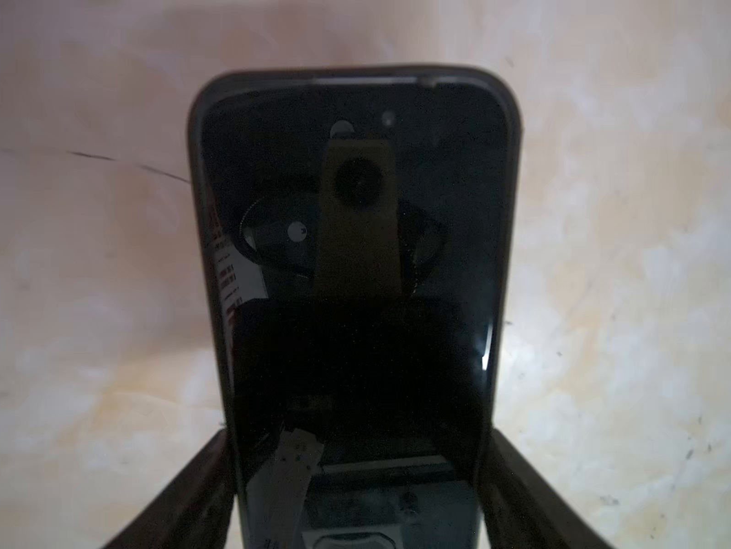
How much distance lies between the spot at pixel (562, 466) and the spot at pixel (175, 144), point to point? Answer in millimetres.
Going straight from the spot at pixel (562, 466) to the spot at pixel (175, 144) covers 217 mm.
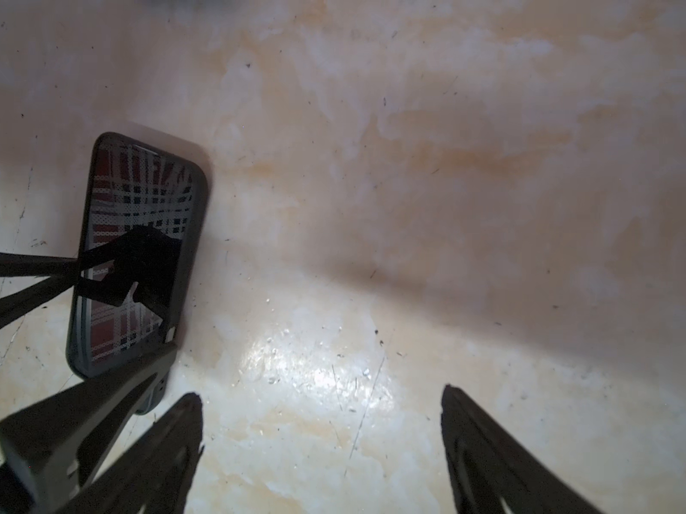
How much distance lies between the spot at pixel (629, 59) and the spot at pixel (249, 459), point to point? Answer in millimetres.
Going straight from the spot at pixel (629, 59) to the spot at pixel (249, 459) covers 249 mm.
